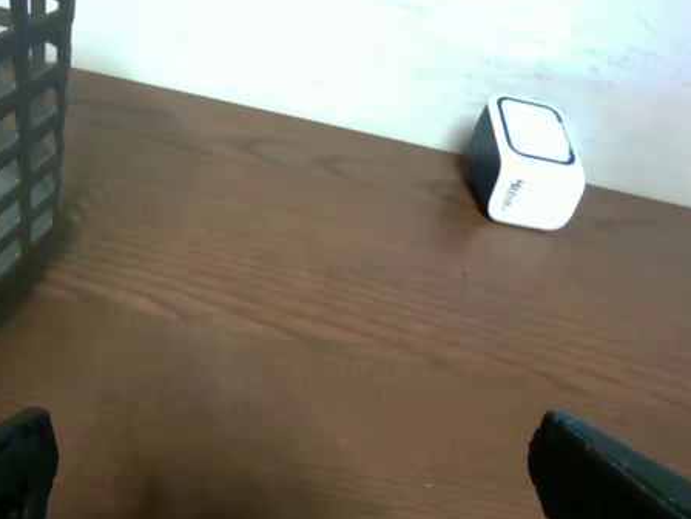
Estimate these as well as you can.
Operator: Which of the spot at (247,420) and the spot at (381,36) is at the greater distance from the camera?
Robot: Of the pair the spot at (247,420) and the spot at (381,36), the one farther out is the spot at (381,36).
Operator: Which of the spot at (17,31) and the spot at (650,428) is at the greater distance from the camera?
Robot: Of the pair the spot at (17,31) and the spot at (650,428), the one farther out is the spot at (650,428).
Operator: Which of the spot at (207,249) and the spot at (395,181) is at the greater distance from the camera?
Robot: Of the pair the spot at (207,249) and the spot at (395,181), the one farther out is the spot at (395,181).
